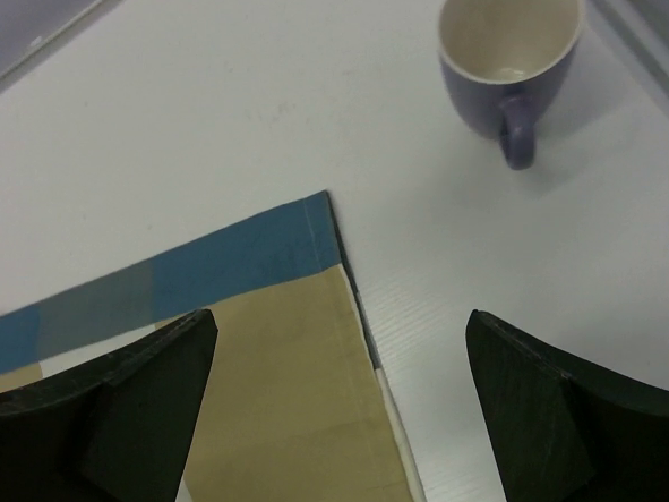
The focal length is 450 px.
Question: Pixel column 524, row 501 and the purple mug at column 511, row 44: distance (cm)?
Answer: 29.9

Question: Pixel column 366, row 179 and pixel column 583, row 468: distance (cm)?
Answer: 30.3

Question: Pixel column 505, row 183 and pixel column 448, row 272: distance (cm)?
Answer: 7.8

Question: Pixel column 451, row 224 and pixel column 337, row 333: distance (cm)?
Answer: 12.0

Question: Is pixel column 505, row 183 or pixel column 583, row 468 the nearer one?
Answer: pixel column 583, row 468

